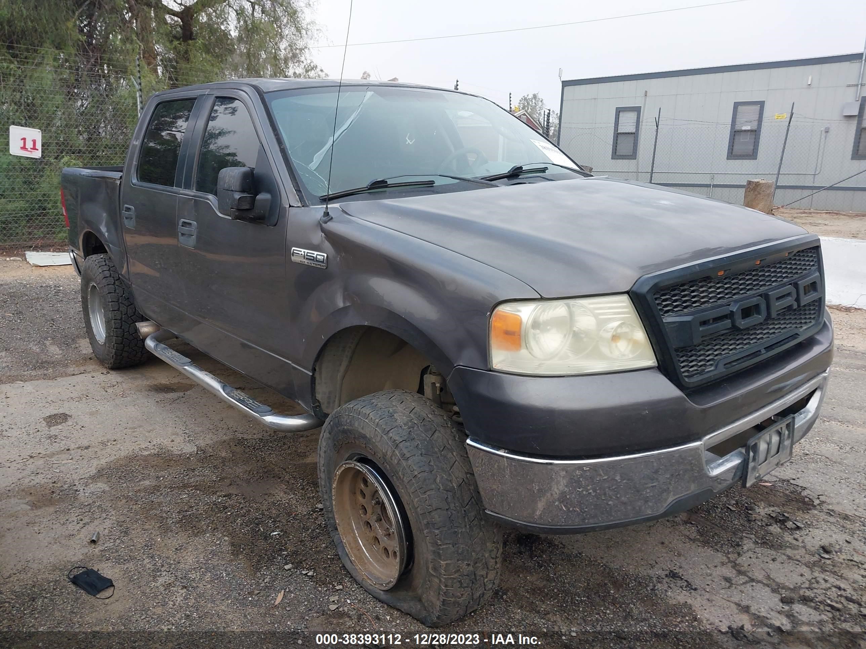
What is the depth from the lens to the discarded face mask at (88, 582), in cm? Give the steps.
Edge pixels: (70, 570), (113, 594)
True size across the line of sight ≈ 19.7 cm
Apparent size = √((113 - 70)² + (594 - 570)²) = 49 px
Focal length ≈ 680 px
Depth = focal length · true size / apparent size = 680 · 19.7 / 49 = 273.4 cm
